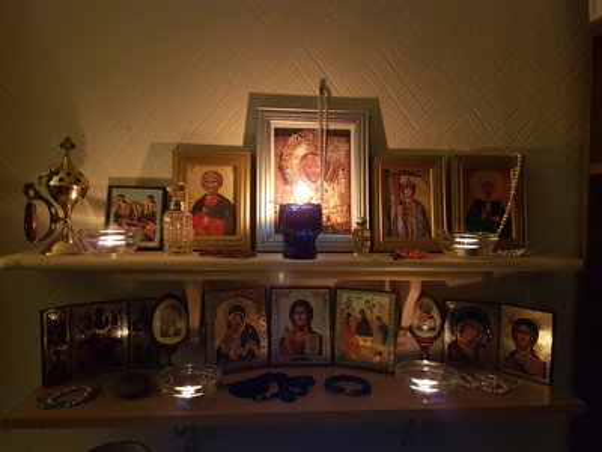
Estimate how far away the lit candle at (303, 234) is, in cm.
65.9
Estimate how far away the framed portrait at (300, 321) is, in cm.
80.9
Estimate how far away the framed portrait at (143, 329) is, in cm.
77.0
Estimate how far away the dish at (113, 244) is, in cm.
67.1
